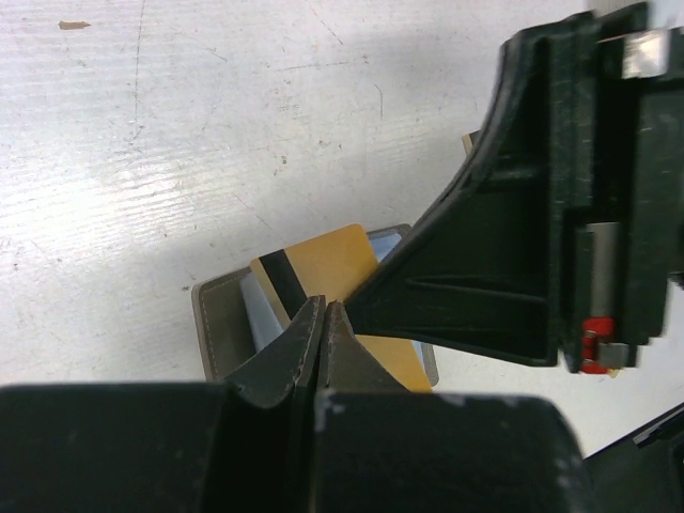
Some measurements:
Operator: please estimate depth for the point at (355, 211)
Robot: Somewhere near 245 millimetres.
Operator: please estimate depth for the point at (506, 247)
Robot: Somewhere near 137 millimetres.
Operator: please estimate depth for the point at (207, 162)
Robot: Somewhere near 215 millimetres.
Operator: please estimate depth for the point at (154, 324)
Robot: Somewhere near 211 millimetres.
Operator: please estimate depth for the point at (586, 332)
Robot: Somewhere near 121 millimetres.
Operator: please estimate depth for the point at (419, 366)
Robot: Somewhere near 177 millimetres.
